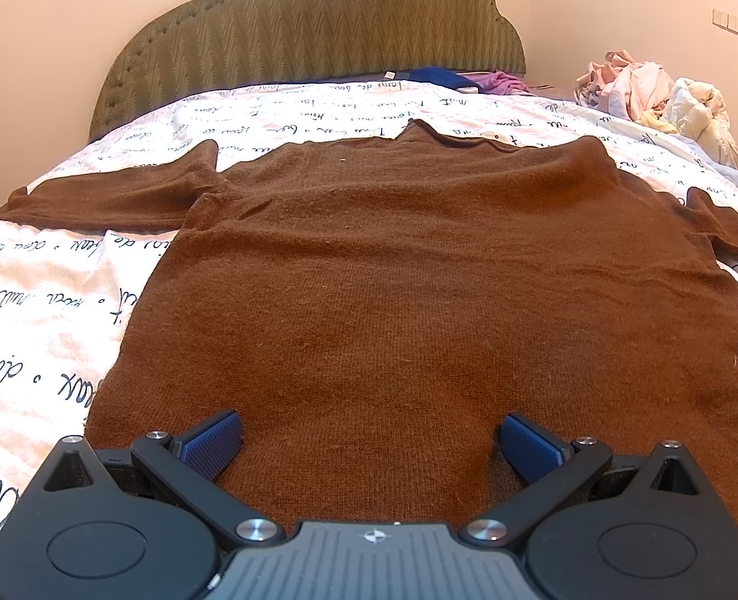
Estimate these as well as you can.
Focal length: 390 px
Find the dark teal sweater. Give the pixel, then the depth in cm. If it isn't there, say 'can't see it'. can't see it
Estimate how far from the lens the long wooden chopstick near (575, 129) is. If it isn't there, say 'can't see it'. can't see it
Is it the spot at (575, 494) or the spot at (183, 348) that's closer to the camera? In this photo, of the spot at (575, 494) and the spot at (183, 348), the one closer to the camera is the spot at (575, 494).
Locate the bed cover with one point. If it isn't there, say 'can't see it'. (36, 329)
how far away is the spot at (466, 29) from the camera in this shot The spot at (466, 29) is at a depth of 143.5 cm.
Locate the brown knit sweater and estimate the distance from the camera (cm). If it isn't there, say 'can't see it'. (420, 297), 19.1 cm
